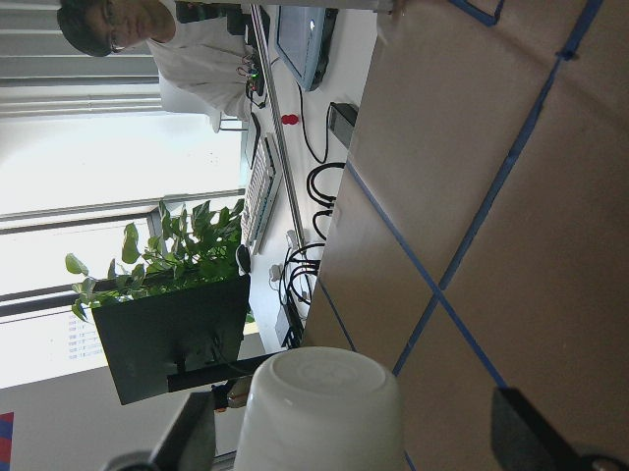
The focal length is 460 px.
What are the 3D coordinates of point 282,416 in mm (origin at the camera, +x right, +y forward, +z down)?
(-11, 152, 60)

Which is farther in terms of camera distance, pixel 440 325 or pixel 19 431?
pixel 19 431

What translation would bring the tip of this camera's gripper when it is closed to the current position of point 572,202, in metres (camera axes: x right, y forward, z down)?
(0.167, 0.159, -0.081)

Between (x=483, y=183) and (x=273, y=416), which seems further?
(x=483, y=183)

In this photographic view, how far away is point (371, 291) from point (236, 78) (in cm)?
114.9

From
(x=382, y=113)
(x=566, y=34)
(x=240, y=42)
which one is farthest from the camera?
(x=240, y=42)

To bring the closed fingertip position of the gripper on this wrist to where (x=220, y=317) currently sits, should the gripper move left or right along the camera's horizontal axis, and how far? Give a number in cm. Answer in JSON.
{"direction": "left", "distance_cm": 23.1}

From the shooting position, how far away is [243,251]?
1.56 meters

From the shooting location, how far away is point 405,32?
46.4cm

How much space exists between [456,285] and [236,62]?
1.25 metres

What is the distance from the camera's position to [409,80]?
471 mm

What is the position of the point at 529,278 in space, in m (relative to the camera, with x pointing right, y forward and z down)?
(0.169, 0.364, 0.034)

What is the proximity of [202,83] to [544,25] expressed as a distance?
54.37 inches

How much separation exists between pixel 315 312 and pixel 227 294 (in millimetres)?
261

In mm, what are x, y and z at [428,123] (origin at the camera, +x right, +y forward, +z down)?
(110, 452, -111)

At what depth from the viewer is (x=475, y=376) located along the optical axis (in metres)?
0.44

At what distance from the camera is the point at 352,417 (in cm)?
14.9

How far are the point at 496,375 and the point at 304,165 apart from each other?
25.32 inches

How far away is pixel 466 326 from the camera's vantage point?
444 mm

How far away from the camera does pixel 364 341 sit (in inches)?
25.94

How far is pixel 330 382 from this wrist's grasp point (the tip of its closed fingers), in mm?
9

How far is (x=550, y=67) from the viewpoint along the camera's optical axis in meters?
0.32

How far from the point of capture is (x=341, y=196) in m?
0.65

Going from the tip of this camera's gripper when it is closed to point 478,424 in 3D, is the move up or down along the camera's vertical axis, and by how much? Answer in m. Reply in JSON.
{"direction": "down", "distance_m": 0.129}

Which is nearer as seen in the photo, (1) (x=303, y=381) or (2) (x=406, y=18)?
(1) (x=303, y=381)

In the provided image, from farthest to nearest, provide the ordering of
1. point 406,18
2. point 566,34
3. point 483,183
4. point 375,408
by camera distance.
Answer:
1. point 406,18
2. point 483,183
3. point 566,34
4. point 375,408

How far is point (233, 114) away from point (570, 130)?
143.9 centimetres
